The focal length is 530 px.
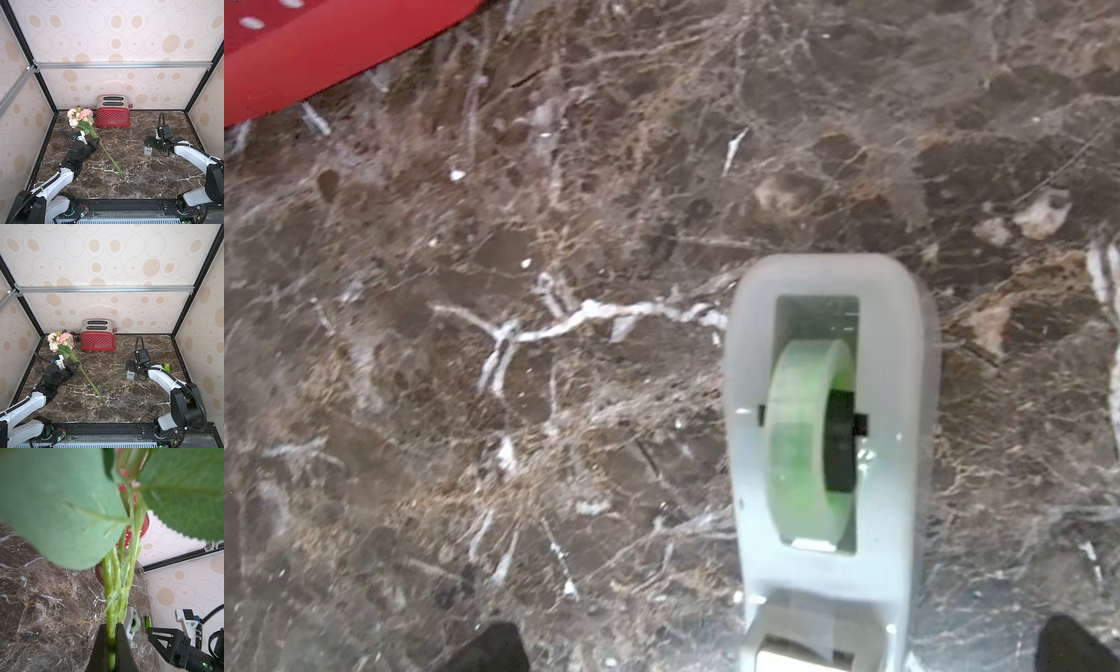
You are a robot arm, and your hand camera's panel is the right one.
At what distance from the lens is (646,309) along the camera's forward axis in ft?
0.70

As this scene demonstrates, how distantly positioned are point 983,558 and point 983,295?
0.257ft

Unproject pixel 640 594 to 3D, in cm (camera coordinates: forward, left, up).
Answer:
(20.7, 1.1, -9.4)

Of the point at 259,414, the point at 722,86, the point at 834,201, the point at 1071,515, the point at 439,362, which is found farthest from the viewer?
the point at 259,414

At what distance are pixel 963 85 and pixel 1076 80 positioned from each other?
0.03 metres

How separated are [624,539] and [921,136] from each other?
177 mm

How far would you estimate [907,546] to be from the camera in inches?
5.14

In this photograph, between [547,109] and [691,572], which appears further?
[547,109]

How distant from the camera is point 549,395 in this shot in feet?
0.77

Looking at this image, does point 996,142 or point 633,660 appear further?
point 633,660

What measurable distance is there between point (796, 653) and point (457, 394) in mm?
184

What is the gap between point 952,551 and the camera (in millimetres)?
152

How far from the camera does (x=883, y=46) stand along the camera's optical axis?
174 millimetres

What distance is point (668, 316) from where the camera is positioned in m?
0.21

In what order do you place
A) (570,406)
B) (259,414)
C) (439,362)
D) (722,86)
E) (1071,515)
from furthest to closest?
(259,414) > (439,362) > (570,406) > (722,86) > (1071,515)

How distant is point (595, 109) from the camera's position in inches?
9.14

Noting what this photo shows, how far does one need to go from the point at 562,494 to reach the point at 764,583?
0.337ft

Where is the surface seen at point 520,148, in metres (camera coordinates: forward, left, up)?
(0.251, 0.063, 0.076)

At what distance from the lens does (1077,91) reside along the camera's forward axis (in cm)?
14.3

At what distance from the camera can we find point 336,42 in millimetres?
263

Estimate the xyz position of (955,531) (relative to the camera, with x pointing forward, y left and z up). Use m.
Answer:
(0.152, -0.091, -0.058)

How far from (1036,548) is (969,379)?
5.2 cm
